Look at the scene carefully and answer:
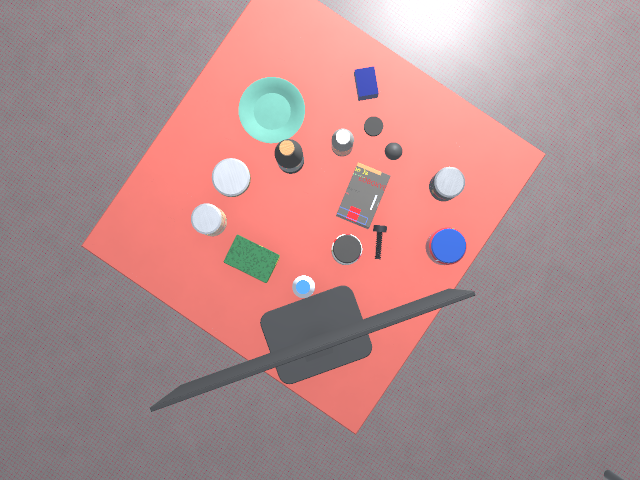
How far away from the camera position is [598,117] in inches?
121.76

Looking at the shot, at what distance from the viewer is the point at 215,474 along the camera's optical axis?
3063 mm

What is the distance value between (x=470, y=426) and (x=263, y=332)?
3.450 feet

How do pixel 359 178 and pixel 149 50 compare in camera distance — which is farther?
pixel 149 50

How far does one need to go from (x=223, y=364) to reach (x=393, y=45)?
3.618ft

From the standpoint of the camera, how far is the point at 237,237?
2250 millimetres

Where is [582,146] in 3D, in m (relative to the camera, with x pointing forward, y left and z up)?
(3.090, -0.800, 0.285)

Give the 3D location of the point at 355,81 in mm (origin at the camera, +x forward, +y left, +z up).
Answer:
(2273, -80, 355)

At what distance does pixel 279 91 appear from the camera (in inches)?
89.86

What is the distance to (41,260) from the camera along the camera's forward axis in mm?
3090

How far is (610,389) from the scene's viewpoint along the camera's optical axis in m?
3.063

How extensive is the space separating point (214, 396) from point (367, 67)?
1269 millimetres

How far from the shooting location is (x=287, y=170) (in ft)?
7.262

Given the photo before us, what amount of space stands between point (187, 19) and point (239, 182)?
105.0 centimetres

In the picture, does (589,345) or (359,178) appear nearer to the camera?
(359,178)

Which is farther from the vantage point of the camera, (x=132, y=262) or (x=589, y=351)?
(x=589, y=351)

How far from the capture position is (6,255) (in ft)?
10.143
